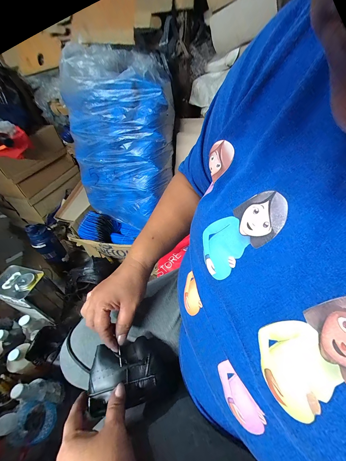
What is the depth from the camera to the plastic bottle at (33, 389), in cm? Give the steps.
Opposite edges: (11, 389), (64, 393)
Actual span across the line of sight ~ 15.0 cm
Span in pixels = sqrt((64 - 11)**2 + (393 - 389)**2) = 53 px
Focal length ~ 190 px
Distance from the camera = focal length * actual span / span in pixels = 190 * 15.0 / 53 = 53.8 cm
